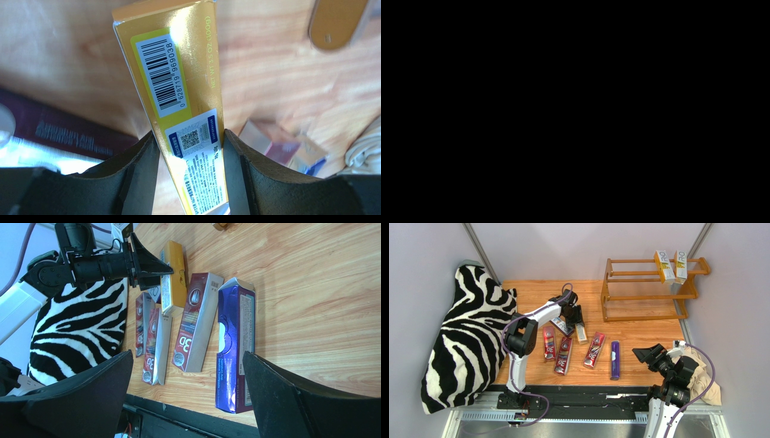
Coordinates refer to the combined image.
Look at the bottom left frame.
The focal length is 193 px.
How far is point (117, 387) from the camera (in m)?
0.115
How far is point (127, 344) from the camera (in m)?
0.732
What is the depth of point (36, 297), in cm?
36.6
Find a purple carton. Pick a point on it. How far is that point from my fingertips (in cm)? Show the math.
Where the fingertips would meet: pixel (187, 352), depth ≈ 14.9 cm
Purple carton: pixel (234, 348), depth ≈ 27.7 cm
Forward = object depth − fingertip depth = 27.7 − 14.9 = 12.8 cm
Right of the fingertips ≈ 6.8 cm
Down from the fingertips ≈ 1.0 cm
Total distance = √(forward² + right² + down²) = √(12.8² + 6.8² + 1.0²) = 14.5 cm
